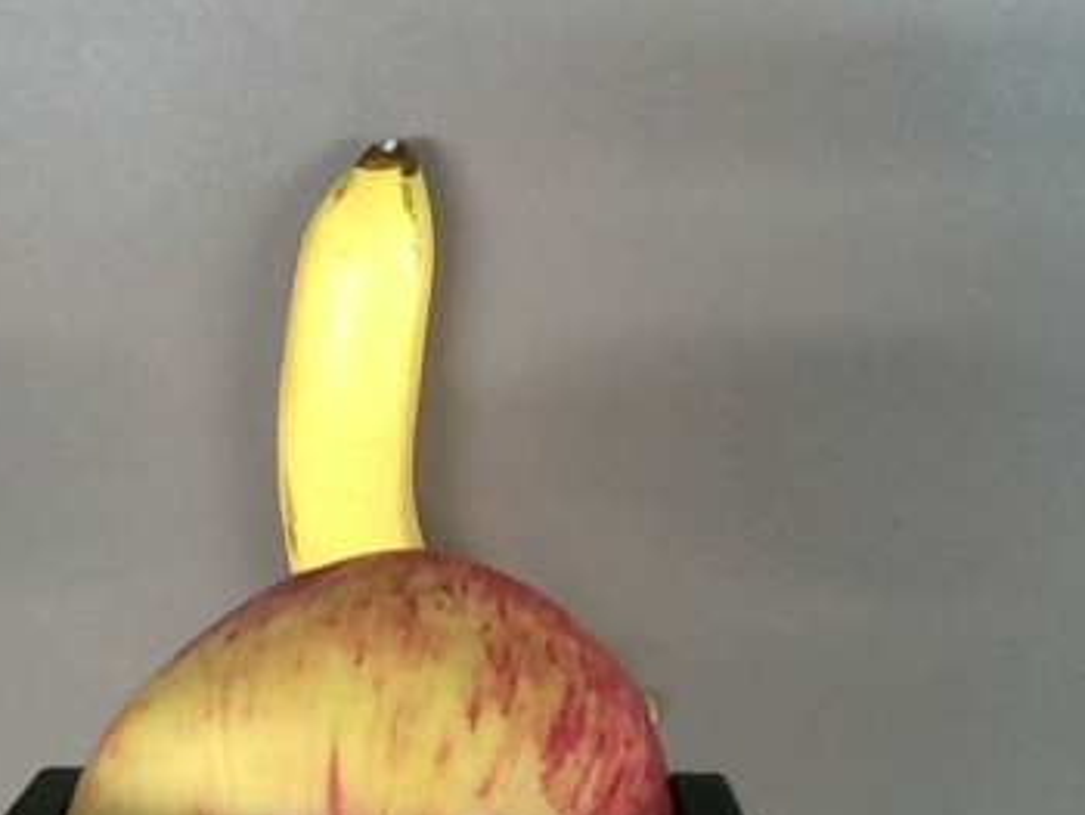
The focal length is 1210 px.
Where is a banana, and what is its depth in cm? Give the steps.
Location: (354, 354)
Edges: (282, 353), (422, 358)
Apparent size = √((422 − 282)² + (358 − 353)²) = 140 px
True size ≈ 3.6 cm
Distance from the camera = focal length × true size / apparent size = 1210 × 3.6 / 140 = 31.1 cm
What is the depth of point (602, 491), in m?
0.356
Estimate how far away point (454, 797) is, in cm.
11.7
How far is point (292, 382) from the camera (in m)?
0.316
